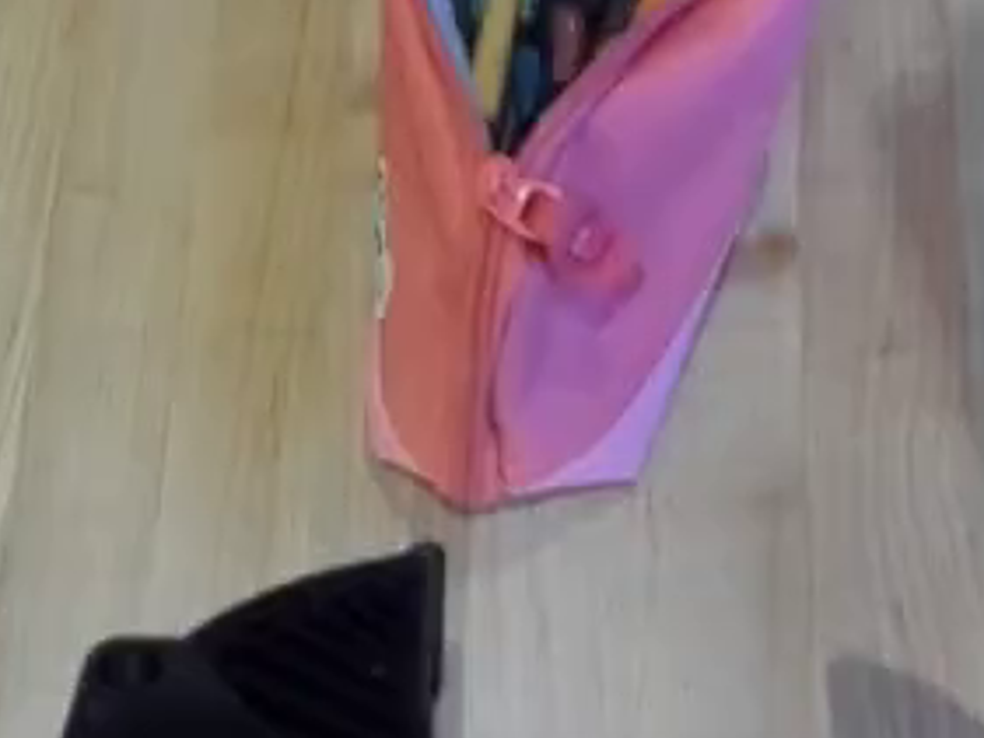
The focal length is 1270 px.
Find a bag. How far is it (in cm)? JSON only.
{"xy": [551, 243], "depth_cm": 28.5}
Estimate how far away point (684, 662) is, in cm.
34.1
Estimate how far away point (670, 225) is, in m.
0.325
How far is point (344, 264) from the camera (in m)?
0.385
